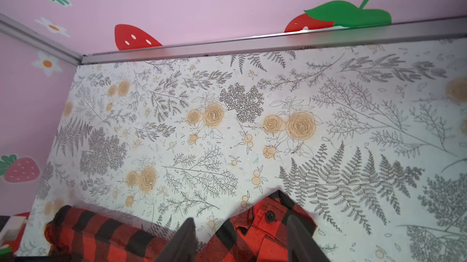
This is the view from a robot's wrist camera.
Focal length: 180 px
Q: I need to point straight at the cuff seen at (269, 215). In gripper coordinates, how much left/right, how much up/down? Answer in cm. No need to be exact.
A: Right: 4 centimeters and down: 11 centimeters
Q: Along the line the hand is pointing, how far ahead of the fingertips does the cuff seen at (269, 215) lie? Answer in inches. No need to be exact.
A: 4 inches
